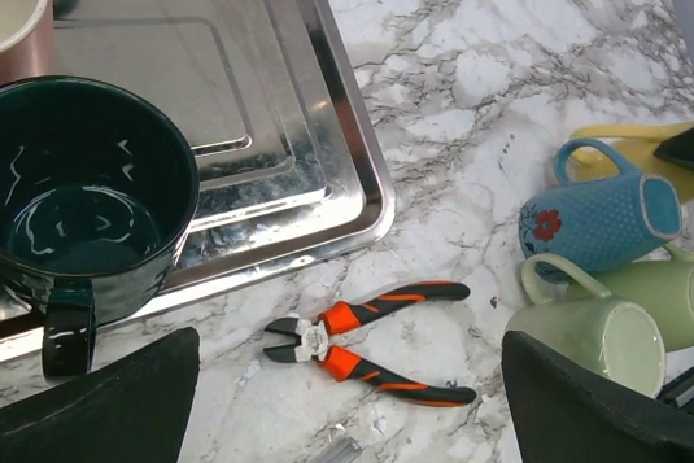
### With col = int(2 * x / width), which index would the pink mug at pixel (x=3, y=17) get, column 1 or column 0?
column 0

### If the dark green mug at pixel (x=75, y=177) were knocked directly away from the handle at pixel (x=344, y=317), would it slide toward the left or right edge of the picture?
left

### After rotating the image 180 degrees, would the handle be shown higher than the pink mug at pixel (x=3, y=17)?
yes

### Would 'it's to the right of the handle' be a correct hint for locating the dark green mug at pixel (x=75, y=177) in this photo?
no

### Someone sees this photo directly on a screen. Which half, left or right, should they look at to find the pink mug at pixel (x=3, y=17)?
left

